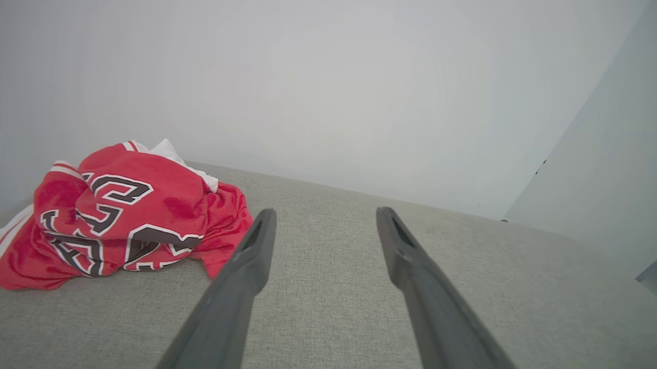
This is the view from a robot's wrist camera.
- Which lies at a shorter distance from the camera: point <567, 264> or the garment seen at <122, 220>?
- The garment seen at <122, 220> sits closer.
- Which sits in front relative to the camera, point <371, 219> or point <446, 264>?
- Point <446, 264> is closest.
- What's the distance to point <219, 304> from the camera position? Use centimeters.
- Maybe 6.2 cm.
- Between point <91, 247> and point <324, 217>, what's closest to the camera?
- Point <91, 247> is nearer.
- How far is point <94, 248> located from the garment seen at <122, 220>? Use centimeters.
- The distance is about 4.2 cm.
